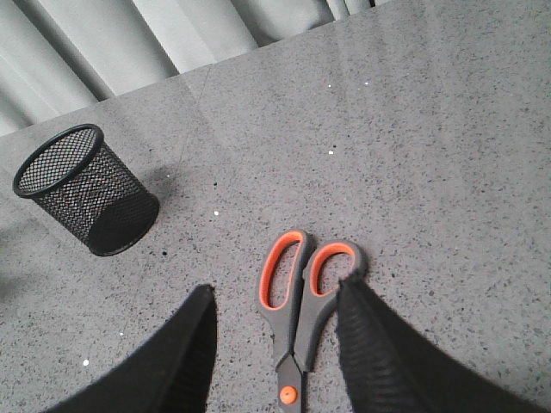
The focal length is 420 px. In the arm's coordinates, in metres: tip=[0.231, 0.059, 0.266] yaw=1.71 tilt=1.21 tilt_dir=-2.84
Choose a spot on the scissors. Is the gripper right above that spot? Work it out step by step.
Scissors: pixel (297, 322)
Where the gripper would land: below the picture
Gap right in the picture ≈ -0.049 m
Gap up in the picture ≈ 0.085 m
Picture right, in the arm's axes = (cos(yaw), sin(yaw)) = (cos(1.71), sin(1.71)) = (-0.139, 0.990)
Picture up, in the arm's axes = (-sin(yaw), cos(yaw)) = (-0.990, -0.139)
Move = gap right × picture right + gap up × picture up = -0.049 × (-0.139, 0.990) + 0.085 × (-0.990, -0.139) = (-0.077, -0.060) m
New position = tip + move = (0.231, 0.059) + (-0.077, -0.060) = (0.154, -0.001) m
Distance to move = √((-0.077)² + (-0.060)²) = 0.098 m
Lined up (within 0.02 m)? 0.098 ≥ 0.02, so no
